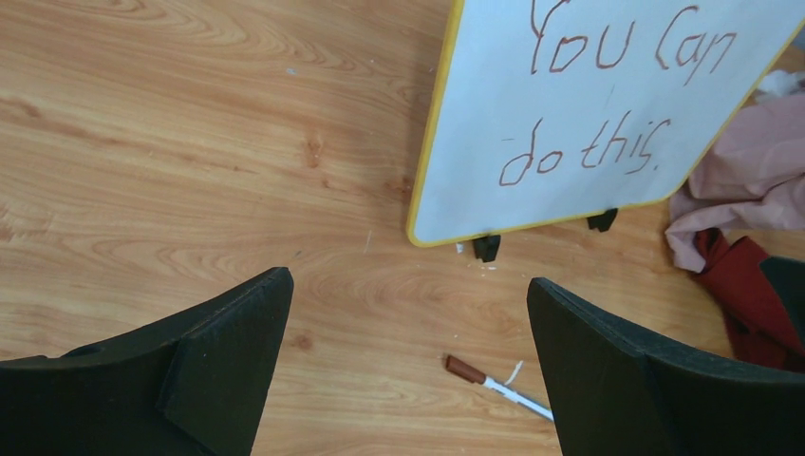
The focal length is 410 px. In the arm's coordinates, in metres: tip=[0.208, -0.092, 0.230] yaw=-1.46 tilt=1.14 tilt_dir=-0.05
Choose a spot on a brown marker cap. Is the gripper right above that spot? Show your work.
Brown marker cap: at (457, 366)
Going straight down, the gripper lands at: (321, 309)
Gap right in the picture ≈ 0.126 m
Gap up in the picture ≈ -0.047 m
Picture right, in the arm's axes = (cos(yaw), sin(yaw)) = (cos(-1.46), sin(-1.46)) = (0.111, -0.994)
Picture up, in the arm's axes = (-sin(yaw), cos(yaw)) = (0.994, 0.111)
Move = gap right × picture right + gap up × picture up = 0.126 × (0.111, -0.994) + (-0.047) × (0.994, 0.111) = (-0.033, -0.130) m
Goal = tip + move = (0.208, -0.092) + (-0.033, -0.130) = (0.175, -0.222) m
Length of the move = √((-0.033)² + (-0.130)²) = 0.134 m
Lined up (within 0.02 m)? 0.134 ≥ 0.02, so no
